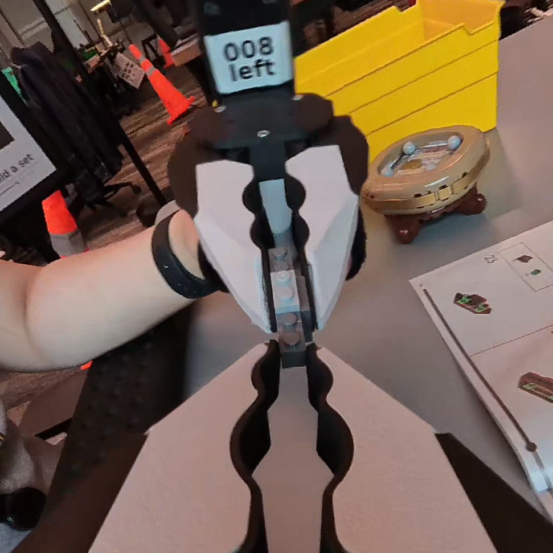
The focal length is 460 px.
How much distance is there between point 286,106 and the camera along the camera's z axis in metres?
0.258

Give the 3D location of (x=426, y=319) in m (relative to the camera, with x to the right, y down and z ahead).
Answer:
(0.104, 0.033, 0.312)

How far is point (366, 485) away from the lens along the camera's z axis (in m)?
0.075

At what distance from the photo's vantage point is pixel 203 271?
1.075 ft

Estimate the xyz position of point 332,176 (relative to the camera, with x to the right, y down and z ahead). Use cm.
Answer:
(2.4, -3.8, 20.5)

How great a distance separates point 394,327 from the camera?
32.1 centimetres

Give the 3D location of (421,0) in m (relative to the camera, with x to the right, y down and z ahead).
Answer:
(0.174, -0.308, 0.623)

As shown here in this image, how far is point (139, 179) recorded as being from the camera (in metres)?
4.045

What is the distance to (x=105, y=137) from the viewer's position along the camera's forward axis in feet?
11.411

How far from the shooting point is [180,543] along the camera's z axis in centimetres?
6.5

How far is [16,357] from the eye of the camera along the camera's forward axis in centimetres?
41.3

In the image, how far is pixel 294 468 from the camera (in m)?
0.253

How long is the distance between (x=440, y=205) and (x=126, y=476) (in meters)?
0.333
